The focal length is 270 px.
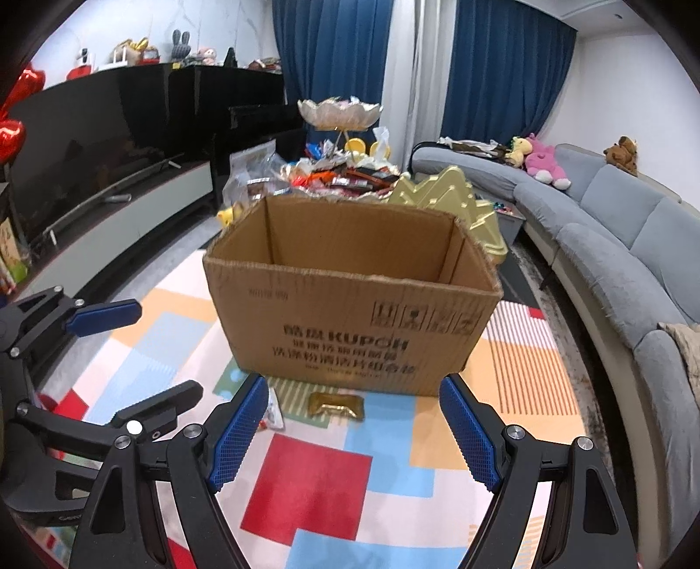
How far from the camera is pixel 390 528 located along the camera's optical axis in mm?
166

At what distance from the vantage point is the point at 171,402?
0.101m

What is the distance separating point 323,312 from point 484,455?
0.153 m

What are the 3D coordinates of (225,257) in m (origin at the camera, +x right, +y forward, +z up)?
(-0.115, 0.220, 0.039)

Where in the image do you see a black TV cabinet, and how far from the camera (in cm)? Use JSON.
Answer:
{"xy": [152, 178], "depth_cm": 115.1}

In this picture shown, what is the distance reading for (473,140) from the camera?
205.4cm

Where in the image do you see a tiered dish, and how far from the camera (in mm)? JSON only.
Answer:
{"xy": [339, 114], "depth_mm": 458}

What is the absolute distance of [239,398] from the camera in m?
0.094

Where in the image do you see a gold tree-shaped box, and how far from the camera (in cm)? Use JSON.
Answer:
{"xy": [455, 197], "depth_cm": 33.4}

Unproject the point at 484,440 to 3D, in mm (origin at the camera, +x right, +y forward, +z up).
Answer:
(42, 72, -45)

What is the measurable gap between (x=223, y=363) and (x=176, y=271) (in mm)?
260

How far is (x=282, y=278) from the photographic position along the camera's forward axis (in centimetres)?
18.3

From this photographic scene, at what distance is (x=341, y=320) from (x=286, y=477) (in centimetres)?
15.1

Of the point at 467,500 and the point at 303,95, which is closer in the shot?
the point at 467,500

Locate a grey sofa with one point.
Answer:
(613, 228)

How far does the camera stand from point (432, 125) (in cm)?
207.2

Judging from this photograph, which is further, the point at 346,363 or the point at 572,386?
the point at 572,386

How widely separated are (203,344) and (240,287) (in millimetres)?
168

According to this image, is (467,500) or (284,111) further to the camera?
(284,111)

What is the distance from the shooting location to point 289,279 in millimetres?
183

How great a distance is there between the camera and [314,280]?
181mm
